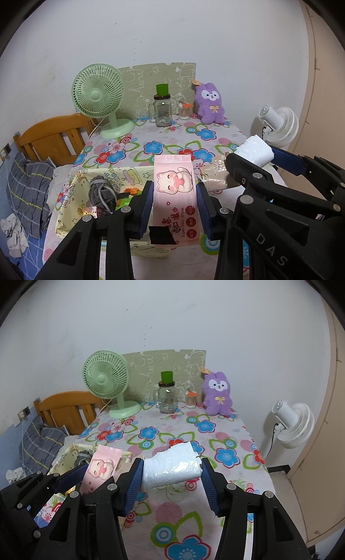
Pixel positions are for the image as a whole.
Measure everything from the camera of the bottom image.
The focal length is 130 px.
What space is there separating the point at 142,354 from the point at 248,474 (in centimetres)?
68.7

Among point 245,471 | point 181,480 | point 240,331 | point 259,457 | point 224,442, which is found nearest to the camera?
point 181,480

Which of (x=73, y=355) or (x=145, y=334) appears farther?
(x=73, y=355)

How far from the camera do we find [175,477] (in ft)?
0.35

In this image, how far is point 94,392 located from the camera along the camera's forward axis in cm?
50.2

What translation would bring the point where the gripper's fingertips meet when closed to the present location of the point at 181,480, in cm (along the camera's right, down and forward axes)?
(0.8, 0.9, -2.0)

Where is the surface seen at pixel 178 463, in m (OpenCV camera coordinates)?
(0.006, 0.031, 0.110)

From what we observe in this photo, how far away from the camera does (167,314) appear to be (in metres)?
0.46

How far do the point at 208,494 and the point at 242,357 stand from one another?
2.314 ft

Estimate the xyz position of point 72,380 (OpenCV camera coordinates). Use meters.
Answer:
(-0.677, -0.323, 0.679)

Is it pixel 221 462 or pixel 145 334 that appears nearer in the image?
pixel 221 462

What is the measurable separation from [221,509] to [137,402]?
0.69 metres

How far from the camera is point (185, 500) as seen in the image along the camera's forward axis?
270 millimetres

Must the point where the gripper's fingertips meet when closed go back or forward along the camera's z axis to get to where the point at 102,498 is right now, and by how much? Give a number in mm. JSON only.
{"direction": "back", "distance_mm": 65}

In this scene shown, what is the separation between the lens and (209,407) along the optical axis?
1.882 ft

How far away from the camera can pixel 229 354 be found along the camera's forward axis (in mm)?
548

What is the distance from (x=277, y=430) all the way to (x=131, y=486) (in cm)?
79.8

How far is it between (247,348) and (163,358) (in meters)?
0.45

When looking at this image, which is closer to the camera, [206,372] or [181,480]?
[181,480]

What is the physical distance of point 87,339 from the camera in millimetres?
531

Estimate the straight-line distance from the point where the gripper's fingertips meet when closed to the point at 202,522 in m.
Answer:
0.20

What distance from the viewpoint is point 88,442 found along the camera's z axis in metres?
0.45

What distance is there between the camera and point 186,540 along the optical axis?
0.19 meters

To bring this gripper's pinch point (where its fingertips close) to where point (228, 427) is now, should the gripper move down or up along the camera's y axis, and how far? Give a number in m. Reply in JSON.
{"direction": "up", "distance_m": 0.038}

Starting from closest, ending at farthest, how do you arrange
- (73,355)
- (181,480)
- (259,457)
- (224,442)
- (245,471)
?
(181,480) → (245,471) → (259,457) → (224,442) → (73,355)

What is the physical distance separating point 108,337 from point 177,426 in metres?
0.61

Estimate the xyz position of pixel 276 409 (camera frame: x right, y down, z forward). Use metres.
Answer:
(0.562, -0.098, 0.539)
